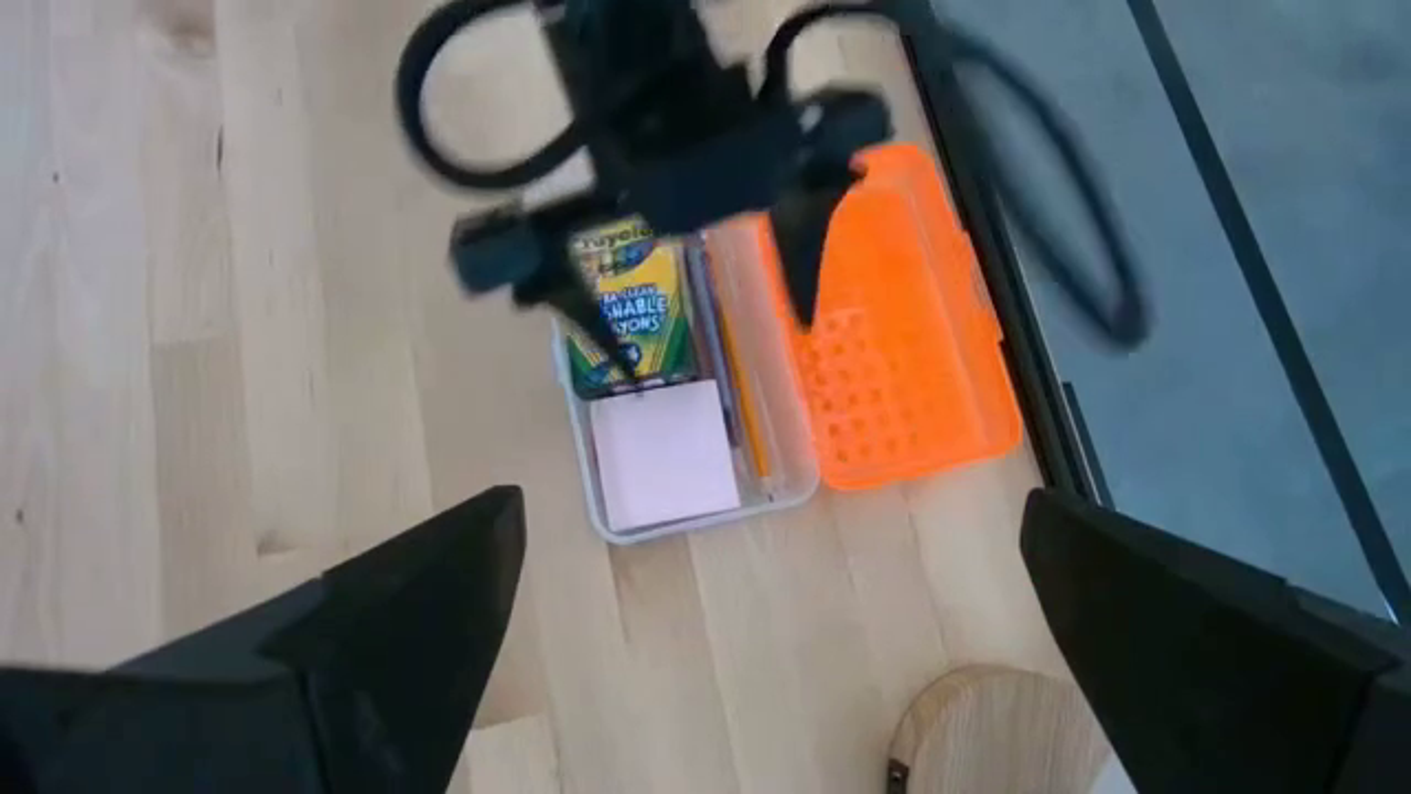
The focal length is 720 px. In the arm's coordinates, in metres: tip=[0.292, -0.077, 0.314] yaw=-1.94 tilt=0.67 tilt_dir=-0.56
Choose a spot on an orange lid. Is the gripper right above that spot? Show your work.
Orange lid: pixel (909, 393)
Spot straight below the gripper: (635, 590)
Offset right in the image ≈ 0.177 m
Offset up in the image ≈ 0.128 m
Image right, in the arm's axes = (cos(yaw), sin(yaw)) = (cos(-1.94), sin(-1.94)) = (-0.361, -0.933)
Image up, in the arm's axes = (-sin(yaw), cos(yaw)) = (0.933, -0.361)
Move = offset right * image right + offset up * image up = 0.177 * (-0.361, -0.933) + 0.128 * (0.933, -0.361) = (0.056, -0.211) m
Goal = tip + move = (0.292, -0.077) + (0.056, -0.211) = (0.348, -0.288) m
Length of the move = sqrt(0.056^2 + (-0.211)^2) = 0.218 m
Lined up (within 0.02 m)? 0.218 >= 0.02, so no
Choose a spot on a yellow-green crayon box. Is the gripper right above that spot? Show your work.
Yellow-green crayon box: pixel (633, 263)
Spot straight below the gripper: (635, 590)
Offset right in the image ≈ -0.010 m
Offset up in the image ≈ 0.181 m
Image right, in the arm's axes = (cos(yaw), sin(yaw)) = (cos(-1.94), sin(-1.94)) = (-0.361, -0.933)
Image up, in the arm's axes = (-sin(yaw), cos(yaw)) = (0.933, -0.361)
Move = offset right * image right + offset up * image up = -0.010 * (-0.361, -0.933) + 0.181 * (0.933, -0.361) = (0.172, -0.056) m
Goal = tip + move = (0.292, -0.077) + (0.172, -0.056) = (0.464, -0.133) m
Length of the move = sqrt(0.172^2 + (-0.056)^2) = 0.181 m
Lined up (within 0.02 m)? 0.181 >= 0.02, so no
